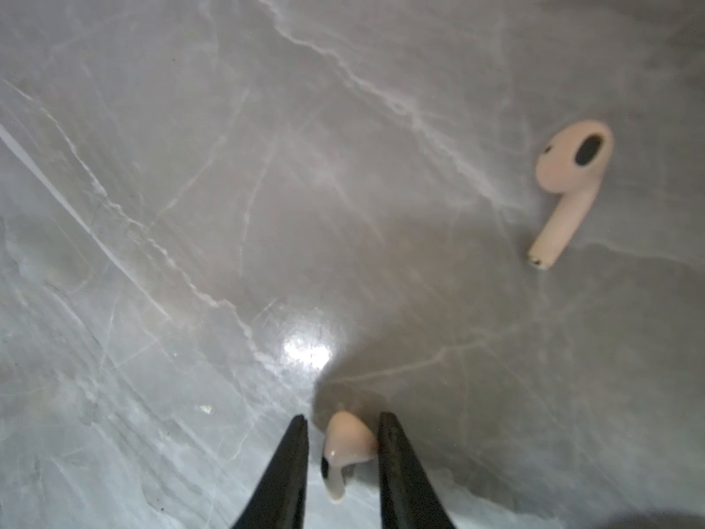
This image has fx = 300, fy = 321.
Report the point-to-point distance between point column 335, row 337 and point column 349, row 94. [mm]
70 millimeters.
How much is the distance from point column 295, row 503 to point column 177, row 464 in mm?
69 millimeters.
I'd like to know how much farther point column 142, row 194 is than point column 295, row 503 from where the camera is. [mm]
23 millimeters.
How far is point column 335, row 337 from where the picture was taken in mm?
98 millimeters.
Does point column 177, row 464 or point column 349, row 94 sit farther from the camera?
Point column 177, row 464.
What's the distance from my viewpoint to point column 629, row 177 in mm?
77 millimeters.
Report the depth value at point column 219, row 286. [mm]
103 millimeters.
